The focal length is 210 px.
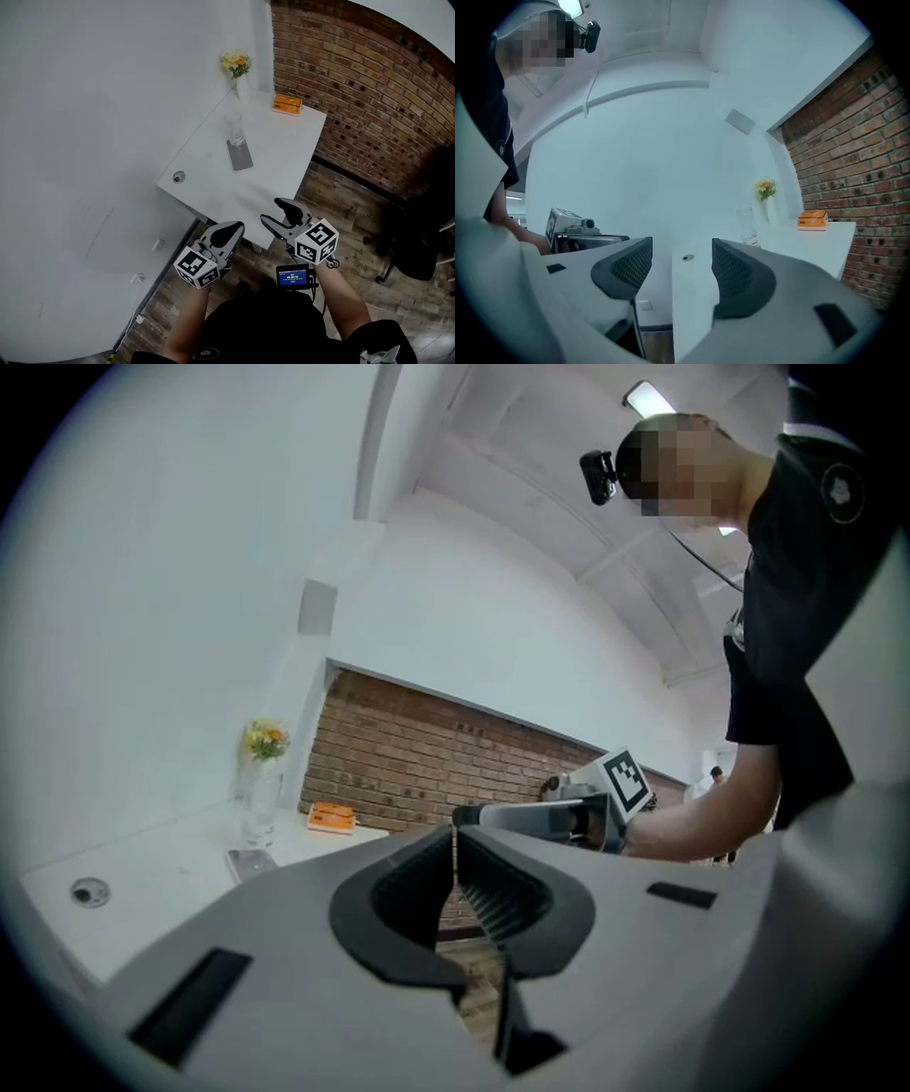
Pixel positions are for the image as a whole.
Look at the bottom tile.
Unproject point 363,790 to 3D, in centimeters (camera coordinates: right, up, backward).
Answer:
(-43.8, -31.2, -95.8)

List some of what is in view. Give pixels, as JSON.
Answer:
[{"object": "cup", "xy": [262, 808]}]

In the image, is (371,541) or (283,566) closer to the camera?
(283,566)

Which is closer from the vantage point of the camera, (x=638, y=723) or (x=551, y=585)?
(x=551, y=585)

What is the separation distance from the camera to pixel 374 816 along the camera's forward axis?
0.960 m

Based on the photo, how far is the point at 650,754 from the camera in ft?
6.116

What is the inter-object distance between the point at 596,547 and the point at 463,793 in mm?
2290

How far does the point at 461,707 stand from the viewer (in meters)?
1.205

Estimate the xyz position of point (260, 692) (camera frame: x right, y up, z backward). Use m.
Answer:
(-0.706, 0.126, -0.620)

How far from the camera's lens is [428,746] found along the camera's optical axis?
110.9 cm

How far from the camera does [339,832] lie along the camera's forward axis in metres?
0.631

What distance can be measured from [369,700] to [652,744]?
2790 mm

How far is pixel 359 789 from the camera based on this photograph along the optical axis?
95.2cm

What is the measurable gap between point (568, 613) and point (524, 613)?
51.8cm

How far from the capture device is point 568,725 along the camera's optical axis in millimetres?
1342

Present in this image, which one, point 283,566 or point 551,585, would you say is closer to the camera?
point 283,566

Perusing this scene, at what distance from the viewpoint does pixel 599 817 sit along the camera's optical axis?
150mm

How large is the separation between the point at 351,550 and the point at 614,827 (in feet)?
3.886
